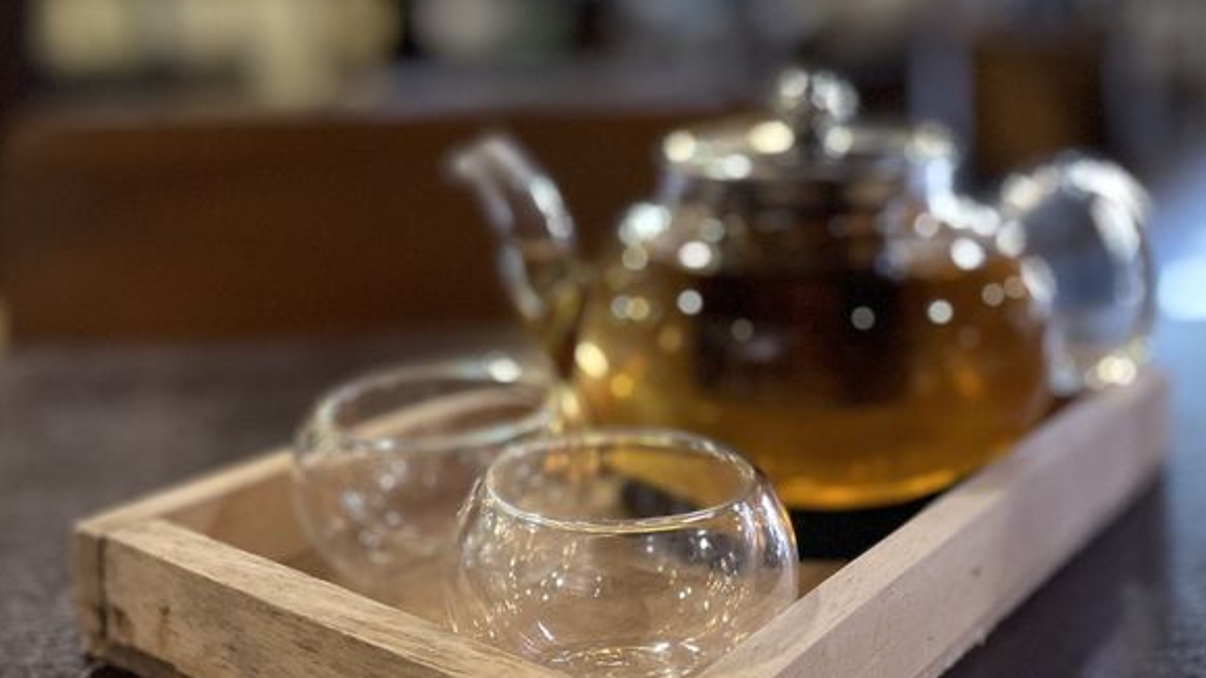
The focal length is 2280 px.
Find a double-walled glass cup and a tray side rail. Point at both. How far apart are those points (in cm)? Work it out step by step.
Double-walled glass cup: at (624, 554), depth ≈ 46.2 cm
Tray side rail: at (360, 676), depth ≈ 46.8 cm
Offset in the image plane ≈ 6.0 cm
Depth offset = 46.8 − 46.2 = 0.6 cm
Total distance = √(offset in the image plane² + depth offset²) = √(6.0² + 0.6²) = 6.0 cm
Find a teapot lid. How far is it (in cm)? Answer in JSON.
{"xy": [805, 140], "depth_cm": 59.1}
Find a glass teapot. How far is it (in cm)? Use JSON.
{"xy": [832, 296], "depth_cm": 56.7}
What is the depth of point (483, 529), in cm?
47.8
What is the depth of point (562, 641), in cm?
47.4
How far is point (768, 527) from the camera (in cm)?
47.9
